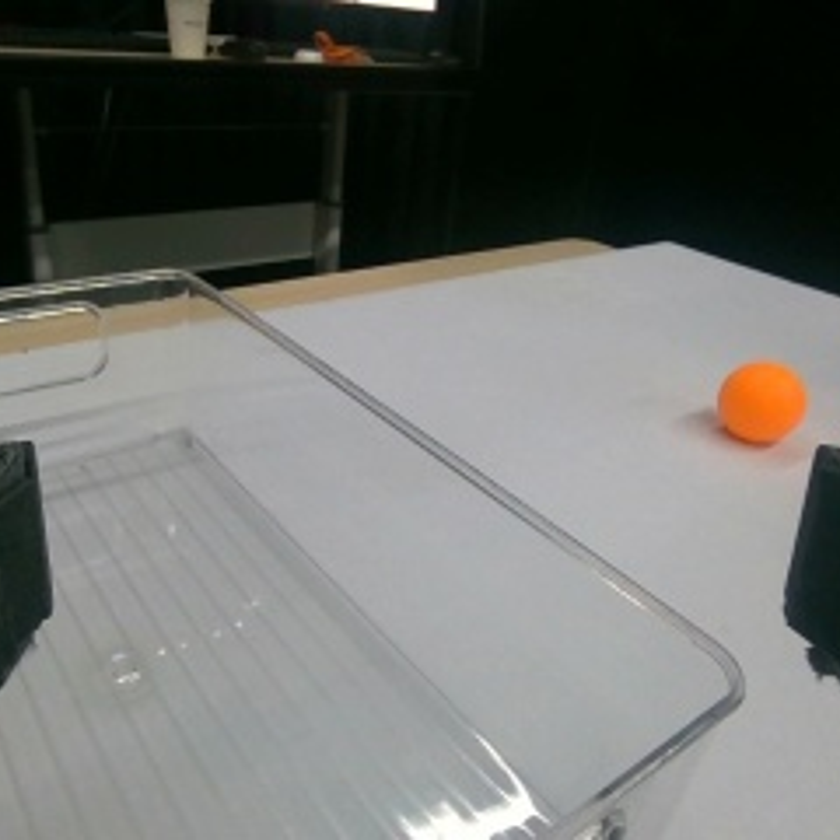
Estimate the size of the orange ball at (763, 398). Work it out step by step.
Physical size ≈ 4.0 cm
Edges: (763, 362), (763, 442)
Size in pixels = 442 − 362 = 80 px
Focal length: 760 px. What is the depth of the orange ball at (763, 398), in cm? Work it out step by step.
Distance from the camera = focal length × physical size / size in pixels = 760 × 4.0 / 80 = 38.0 cm
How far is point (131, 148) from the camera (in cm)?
173.9
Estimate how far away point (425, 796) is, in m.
0.202
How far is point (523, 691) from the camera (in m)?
0.204
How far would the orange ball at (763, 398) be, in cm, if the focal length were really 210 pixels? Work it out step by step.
Distance from the camera = focal length × physical size / size in pixels = 210 × 4.0 / 80 = 10.5 cm
